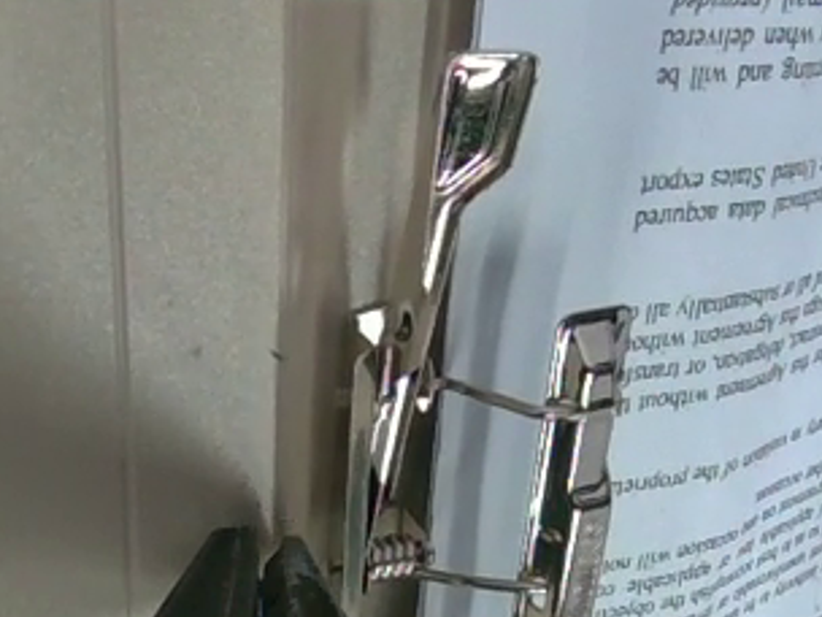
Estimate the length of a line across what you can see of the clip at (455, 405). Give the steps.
Real span ≈ 3.3 cm
Opposite edges: (352, 394), (612, 422)
Apparent span = sqrt((612 - 352)^2 + (422 - 394)^2) = 262 px
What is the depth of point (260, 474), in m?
0.147
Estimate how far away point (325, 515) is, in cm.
15.4
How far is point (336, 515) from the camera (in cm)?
15.5
